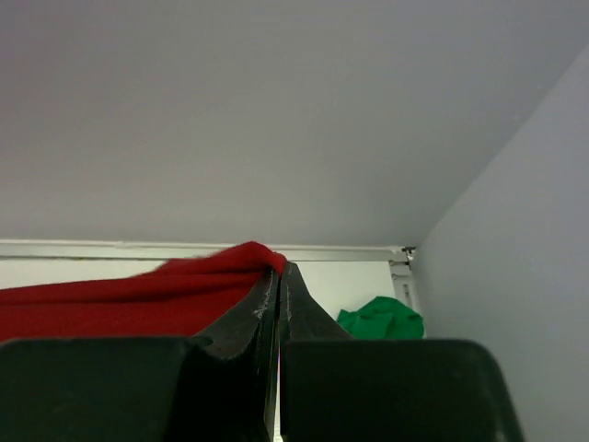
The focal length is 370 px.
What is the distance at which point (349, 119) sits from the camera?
42.5 centimetres

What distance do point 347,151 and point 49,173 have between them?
399 millimetres

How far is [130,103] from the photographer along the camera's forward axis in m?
0.393

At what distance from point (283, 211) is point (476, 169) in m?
0.290

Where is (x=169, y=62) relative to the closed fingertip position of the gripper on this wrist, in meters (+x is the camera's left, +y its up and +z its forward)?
(0.118, 0.177, 0.204)

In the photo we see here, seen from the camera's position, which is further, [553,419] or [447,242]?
[447,242]

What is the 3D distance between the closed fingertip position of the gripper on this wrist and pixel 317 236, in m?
0.512

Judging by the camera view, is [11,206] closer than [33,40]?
No

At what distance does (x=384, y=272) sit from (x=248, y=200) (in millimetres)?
301

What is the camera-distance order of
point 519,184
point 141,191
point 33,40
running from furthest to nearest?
point 141,191, point 519,184, point 33,40

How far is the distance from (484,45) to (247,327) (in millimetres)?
384

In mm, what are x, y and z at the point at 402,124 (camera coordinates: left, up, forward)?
(-128, 119, 435)

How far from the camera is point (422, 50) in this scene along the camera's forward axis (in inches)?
13.88

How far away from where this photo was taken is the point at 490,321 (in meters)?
0.489

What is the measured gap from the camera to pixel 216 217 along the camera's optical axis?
594 millimetres

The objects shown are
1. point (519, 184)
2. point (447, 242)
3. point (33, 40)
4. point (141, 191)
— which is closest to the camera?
point (33, 40)

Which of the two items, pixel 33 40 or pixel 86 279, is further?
pixel 86 279

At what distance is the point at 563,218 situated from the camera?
0.378 m

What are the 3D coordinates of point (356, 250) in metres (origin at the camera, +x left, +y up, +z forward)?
(-0.115, -0.050, 0.698)

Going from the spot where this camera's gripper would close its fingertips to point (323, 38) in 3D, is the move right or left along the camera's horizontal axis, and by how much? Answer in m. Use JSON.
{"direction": "right", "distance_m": 0.031}

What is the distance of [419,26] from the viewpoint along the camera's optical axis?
13.06 inches

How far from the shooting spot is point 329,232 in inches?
25.62

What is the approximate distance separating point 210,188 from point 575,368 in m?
0.479

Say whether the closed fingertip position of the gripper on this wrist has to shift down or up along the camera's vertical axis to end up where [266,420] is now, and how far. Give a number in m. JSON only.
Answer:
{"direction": "down", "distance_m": 0.020}

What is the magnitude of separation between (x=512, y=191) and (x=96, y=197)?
57.3cm

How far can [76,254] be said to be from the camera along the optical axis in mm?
626

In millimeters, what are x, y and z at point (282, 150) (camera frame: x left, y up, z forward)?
(18, 93, 465)
